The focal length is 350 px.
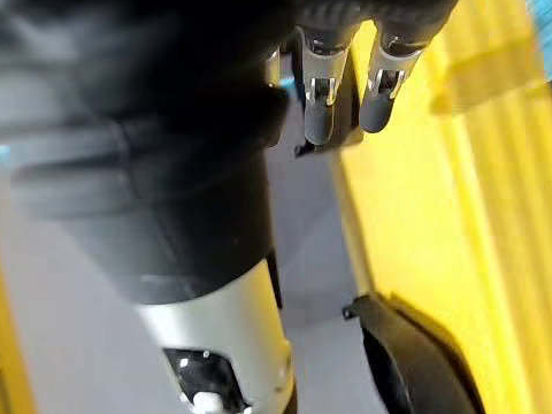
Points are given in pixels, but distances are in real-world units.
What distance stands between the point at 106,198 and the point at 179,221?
0.043ft

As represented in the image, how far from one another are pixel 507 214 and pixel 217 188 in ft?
0.496

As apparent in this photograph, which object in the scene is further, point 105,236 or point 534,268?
point 534,268

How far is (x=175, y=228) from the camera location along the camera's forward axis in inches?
2.74

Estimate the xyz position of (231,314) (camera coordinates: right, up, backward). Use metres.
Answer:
(-0.011, -0.027, -0.091)

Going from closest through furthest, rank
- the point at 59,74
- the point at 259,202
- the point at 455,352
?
the point at 59,74, the point at 259,202, the point at 455,352

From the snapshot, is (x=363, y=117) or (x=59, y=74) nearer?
(x=59, y=74)

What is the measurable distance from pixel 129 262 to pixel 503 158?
0.163 m

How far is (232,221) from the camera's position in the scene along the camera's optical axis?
73 millimetres

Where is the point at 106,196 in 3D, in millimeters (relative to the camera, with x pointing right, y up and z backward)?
(-29, 2, -62)

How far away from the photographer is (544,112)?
0.154 meters

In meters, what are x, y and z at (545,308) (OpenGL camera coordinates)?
(0.126, -0.048, -0.160)

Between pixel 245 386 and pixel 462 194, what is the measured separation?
5.35 inches

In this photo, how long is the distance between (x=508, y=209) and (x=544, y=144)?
1.34 inches

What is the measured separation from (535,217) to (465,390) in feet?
0.455

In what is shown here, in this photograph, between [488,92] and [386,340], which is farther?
[386,340]

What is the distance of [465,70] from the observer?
0.158m

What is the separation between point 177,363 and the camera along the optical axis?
3.87 inches

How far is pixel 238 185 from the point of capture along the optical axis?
0.226ft

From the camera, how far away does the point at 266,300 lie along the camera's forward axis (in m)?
0.096

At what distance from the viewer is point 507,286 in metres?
0.161

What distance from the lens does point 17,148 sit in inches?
2.25

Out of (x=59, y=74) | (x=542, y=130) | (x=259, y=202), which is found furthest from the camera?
(x=542, y=130)
